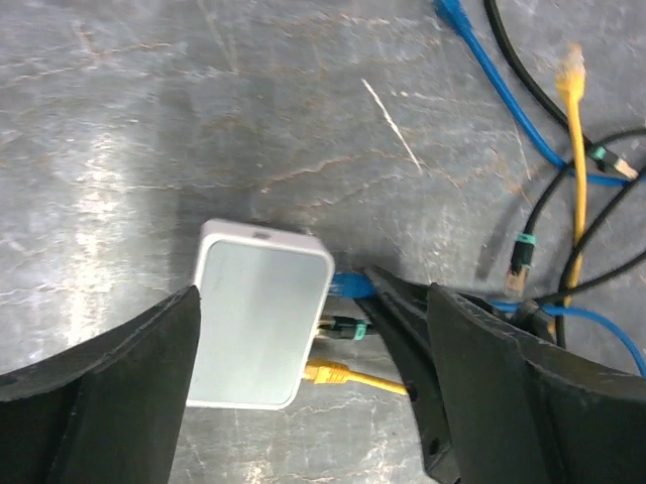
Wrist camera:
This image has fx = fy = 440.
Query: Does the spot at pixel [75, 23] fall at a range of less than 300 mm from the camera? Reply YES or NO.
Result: YES
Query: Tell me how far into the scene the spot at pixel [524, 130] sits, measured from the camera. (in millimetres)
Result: 299 mm
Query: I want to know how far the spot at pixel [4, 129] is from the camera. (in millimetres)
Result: 206 mm
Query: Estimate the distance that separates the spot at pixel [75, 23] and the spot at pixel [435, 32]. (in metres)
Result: 0.197 m
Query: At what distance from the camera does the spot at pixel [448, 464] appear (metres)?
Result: 0.181 m
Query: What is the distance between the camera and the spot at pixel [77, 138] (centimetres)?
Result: 21.7 cm
